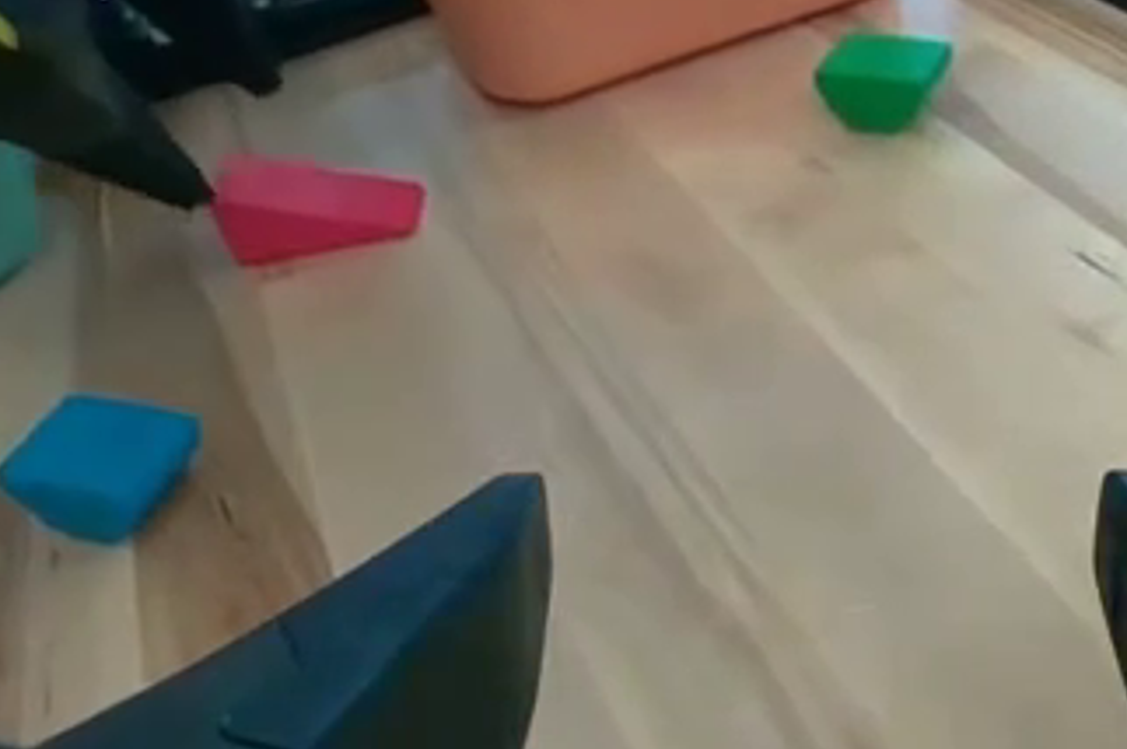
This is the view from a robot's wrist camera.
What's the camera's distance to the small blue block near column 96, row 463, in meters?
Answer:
0.273 meters
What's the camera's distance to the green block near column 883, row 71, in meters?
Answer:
0.366 meters
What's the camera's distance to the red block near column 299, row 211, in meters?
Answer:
0.359 meters
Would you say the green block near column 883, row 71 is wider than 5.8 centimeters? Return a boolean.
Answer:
false
